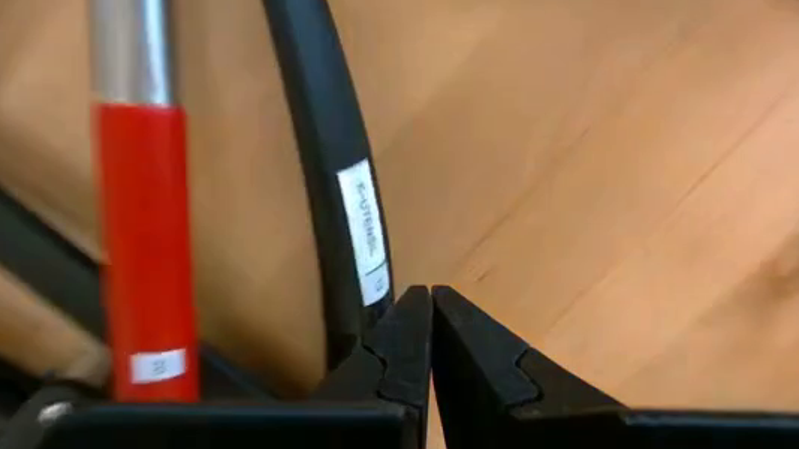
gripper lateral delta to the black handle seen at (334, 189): left by 0.022 metres
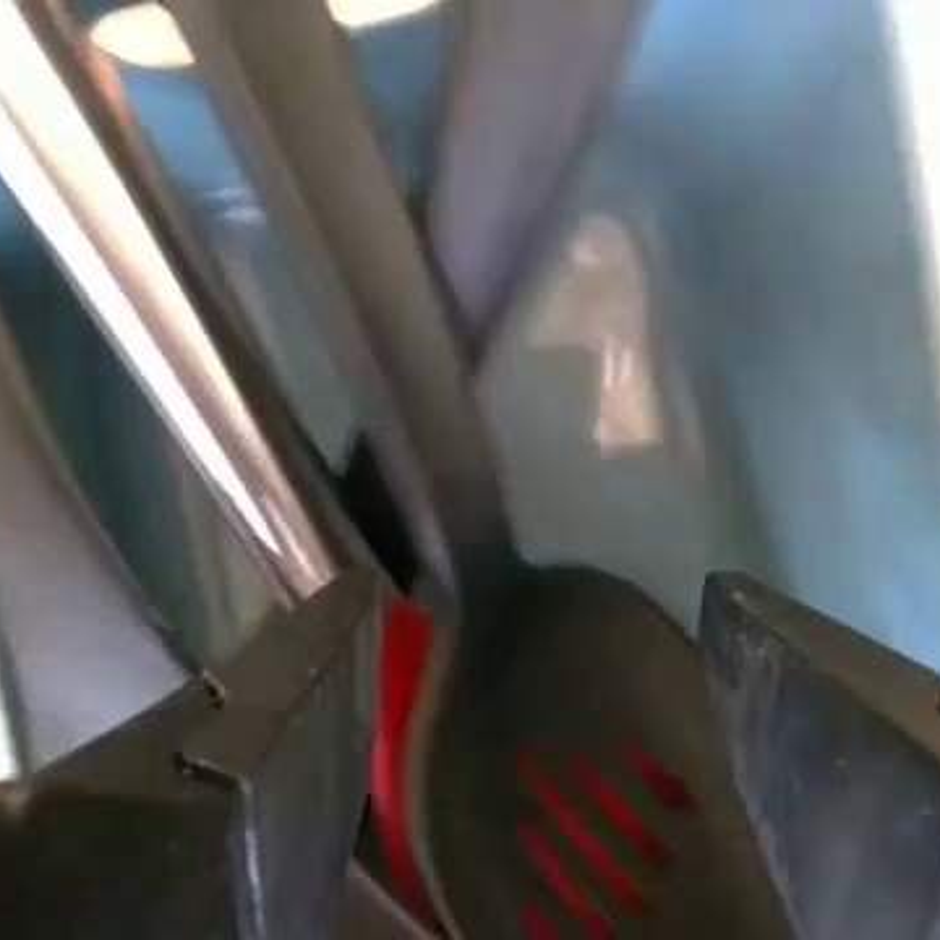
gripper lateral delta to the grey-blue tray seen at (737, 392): right by 0.043 metres
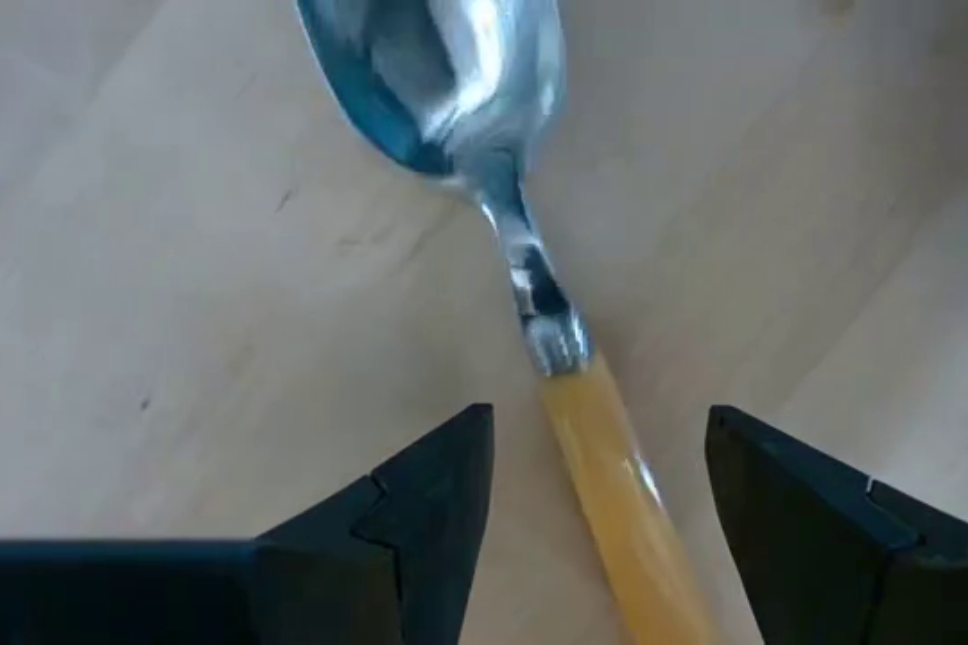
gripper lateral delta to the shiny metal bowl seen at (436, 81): left by 0.029 metres
